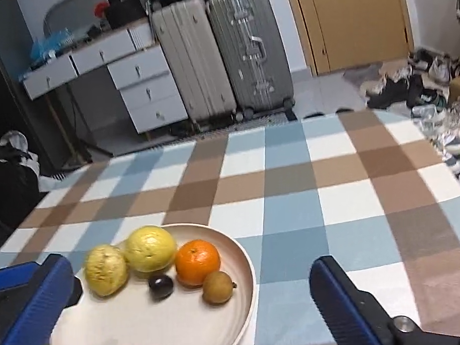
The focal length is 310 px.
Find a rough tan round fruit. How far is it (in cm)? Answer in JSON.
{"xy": [106, 265], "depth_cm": 30.0}
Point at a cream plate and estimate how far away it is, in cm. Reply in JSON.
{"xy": [186, 338], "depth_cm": 24.1}
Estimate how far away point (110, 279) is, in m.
0.298
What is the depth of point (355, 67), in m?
2.096
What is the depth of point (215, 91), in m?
1.855
